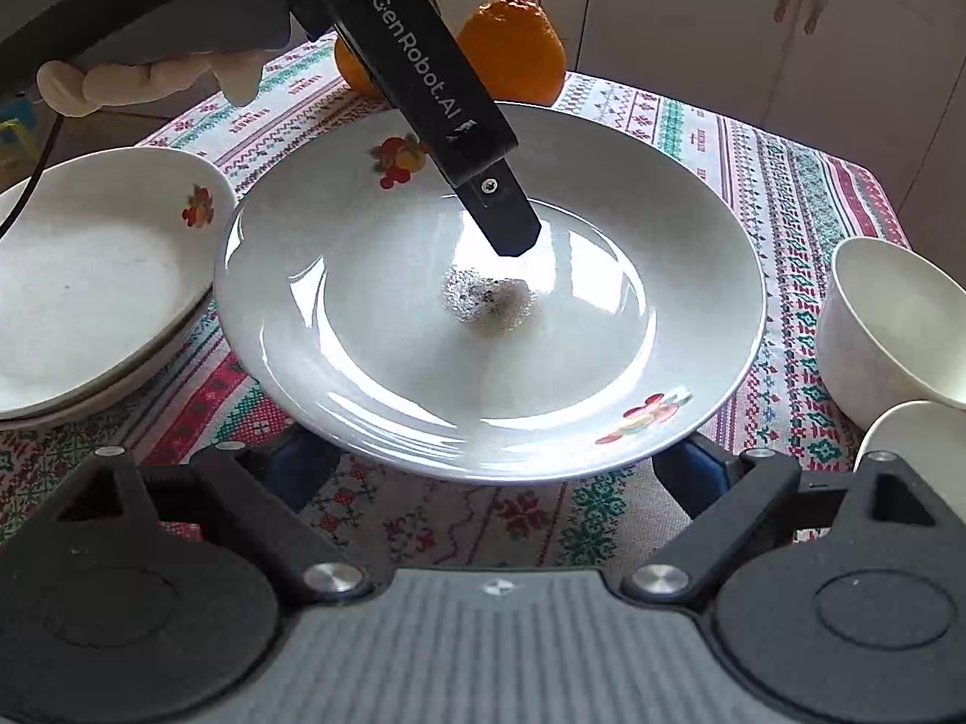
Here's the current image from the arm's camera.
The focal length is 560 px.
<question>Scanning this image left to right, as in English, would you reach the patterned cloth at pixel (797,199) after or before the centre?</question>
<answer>after</answer>
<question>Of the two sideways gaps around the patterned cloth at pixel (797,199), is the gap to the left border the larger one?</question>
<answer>yes</answer>
